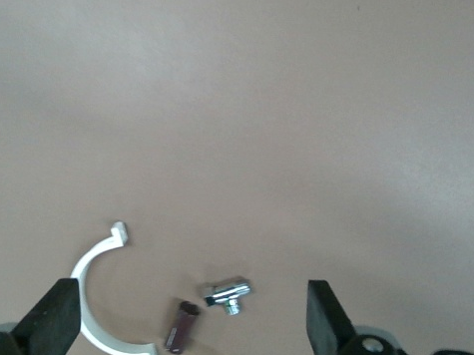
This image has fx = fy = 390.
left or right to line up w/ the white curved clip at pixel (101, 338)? Left.
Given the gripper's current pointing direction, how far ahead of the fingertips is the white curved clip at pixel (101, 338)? Approx. 33.9 cm.
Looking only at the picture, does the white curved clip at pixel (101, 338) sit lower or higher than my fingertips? Lower.
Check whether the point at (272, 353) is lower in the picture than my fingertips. Yes.
